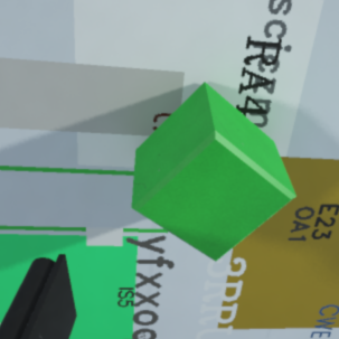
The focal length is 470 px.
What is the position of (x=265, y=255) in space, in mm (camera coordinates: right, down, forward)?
(44, 39, 212)

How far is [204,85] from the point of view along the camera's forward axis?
6.27 inches

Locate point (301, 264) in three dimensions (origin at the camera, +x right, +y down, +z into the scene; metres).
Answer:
(0.062, 0.044, 0.216)

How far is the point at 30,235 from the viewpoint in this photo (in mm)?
201

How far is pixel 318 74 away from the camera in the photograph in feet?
0.530

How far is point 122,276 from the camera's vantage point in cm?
21.6

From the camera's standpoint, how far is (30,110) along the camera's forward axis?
16.8cm

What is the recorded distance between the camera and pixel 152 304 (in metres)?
0.227

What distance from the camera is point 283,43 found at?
15.5 cm

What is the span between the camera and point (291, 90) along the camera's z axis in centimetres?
16.5

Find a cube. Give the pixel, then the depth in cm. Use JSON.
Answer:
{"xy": [209, 175], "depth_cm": 14.0}
